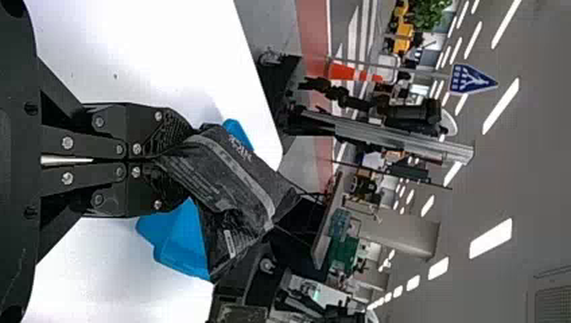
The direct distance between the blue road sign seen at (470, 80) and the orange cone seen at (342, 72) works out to 1.5 meters.
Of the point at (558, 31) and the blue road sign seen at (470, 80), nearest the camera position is the blue road sign seen at (470, 80).
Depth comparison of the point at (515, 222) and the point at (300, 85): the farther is the point at (515, 222).
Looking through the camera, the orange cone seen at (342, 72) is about 4.0 meters away.
